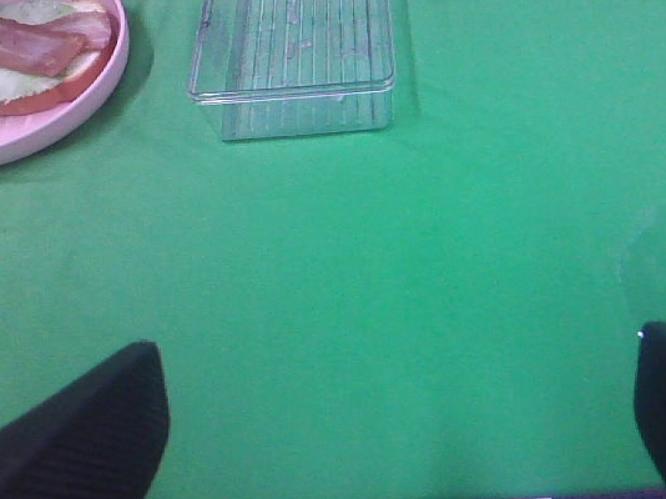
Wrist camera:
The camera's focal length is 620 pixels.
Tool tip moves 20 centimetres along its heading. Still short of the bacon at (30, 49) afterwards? yes
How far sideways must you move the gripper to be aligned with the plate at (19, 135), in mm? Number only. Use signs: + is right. -233
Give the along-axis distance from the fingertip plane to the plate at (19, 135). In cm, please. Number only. 29.9
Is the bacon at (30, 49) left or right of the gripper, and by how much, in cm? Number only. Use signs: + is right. -25.1
